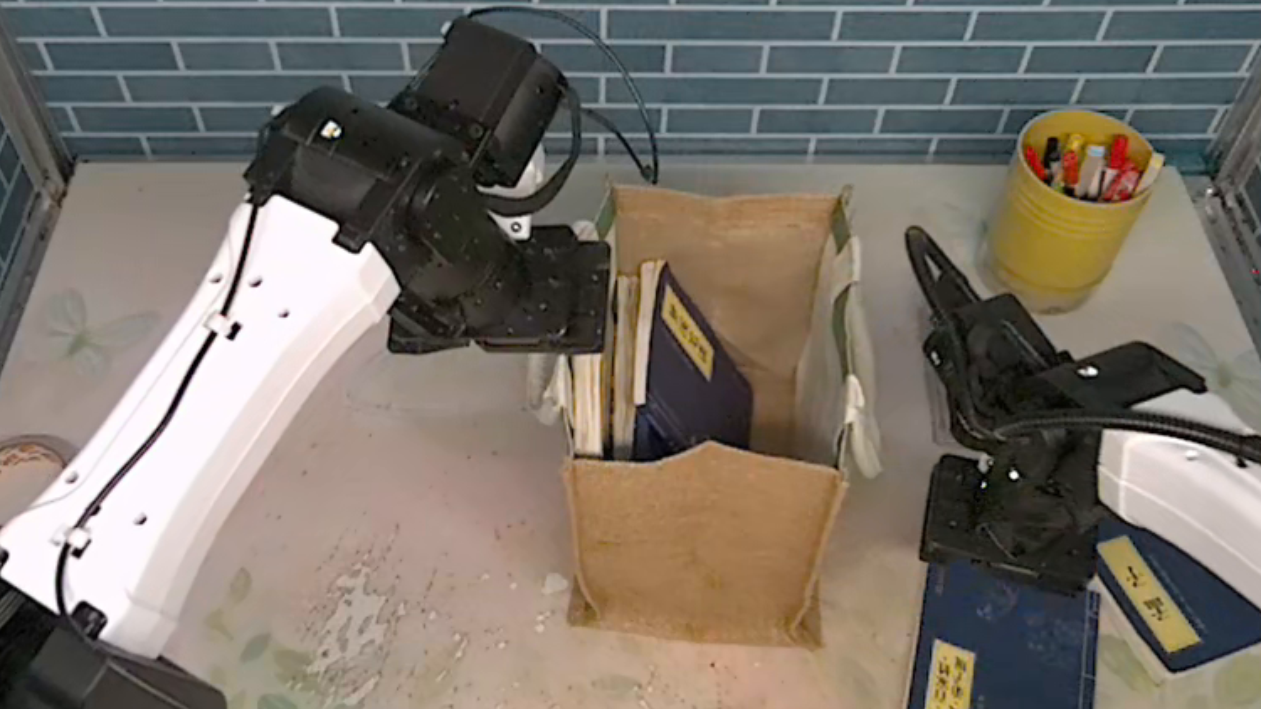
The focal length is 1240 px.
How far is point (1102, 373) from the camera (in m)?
0.639
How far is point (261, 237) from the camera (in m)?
0.500
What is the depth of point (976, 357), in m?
0.710
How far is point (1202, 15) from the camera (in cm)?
114.4
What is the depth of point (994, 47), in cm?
116.6
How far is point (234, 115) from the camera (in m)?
1.231
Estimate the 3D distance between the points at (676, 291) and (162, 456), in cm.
53.4
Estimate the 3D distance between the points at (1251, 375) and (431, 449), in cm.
71.8
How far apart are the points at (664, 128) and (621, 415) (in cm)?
45.4
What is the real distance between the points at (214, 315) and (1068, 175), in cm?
80.1
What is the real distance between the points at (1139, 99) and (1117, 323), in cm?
25.1
